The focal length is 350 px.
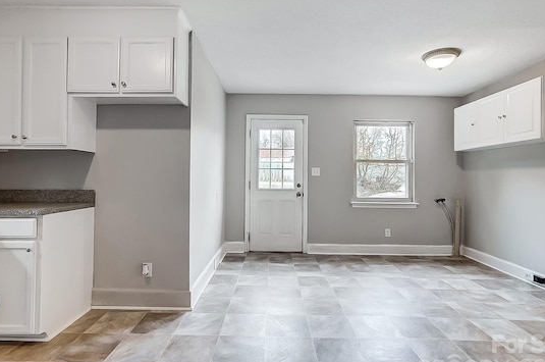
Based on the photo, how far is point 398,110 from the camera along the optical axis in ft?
16.8

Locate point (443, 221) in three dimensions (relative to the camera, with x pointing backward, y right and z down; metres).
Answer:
(-5.08, 2.51, 0.60)

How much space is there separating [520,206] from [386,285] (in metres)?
1.86

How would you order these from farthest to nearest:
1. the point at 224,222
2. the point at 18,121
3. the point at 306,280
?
the point at 224,222
the point at 306,280
the point at 18,121

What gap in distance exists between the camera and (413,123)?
513 cm

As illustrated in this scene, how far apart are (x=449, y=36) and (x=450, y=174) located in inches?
104

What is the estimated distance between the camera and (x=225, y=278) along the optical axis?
373 cm

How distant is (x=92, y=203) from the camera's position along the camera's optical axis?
283cm

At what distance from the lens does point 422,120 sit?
5.11 m

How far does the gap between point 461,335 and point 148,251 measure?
2.44 metres

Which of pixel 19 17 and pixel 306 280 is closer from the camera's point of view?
pixel 19 17

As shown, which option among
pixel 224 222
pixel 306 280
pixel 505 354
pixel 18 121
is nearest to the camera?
pixel 505 354

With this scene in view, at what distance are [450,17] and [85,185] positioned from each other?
10.5 feet

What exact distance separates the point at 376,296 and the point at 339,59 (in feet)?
7.83

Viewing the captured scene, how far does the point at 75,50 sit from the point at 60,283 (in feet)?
5.63

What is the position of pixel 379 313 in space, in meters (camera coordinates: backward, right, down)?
(-2.80, 0.86, 1.07)

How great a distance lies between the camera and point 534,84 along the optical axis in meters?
3.29

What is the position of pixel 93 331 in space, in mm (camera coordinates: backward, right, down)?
(-2428, -1258, 1058)

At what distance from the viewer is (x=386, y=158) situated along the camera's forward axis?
5.17m

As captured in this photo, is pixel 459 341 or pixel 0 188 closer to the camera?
pixel 459 341

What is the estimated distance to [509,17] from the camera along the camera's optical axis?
2.65 meters

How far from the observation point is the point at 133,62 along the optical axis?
102 inches

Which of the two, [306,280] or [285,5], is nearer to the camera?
[285,5]
